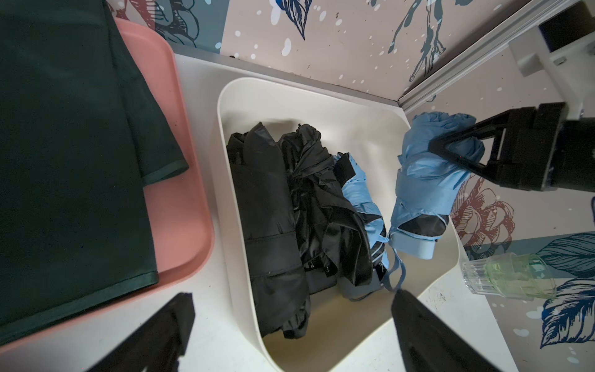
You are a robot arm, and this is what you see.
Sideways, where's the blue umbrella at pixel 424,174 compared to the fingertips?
155 millimeters to the right
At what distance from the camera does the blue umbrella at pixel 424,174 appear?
around 247 millimeters
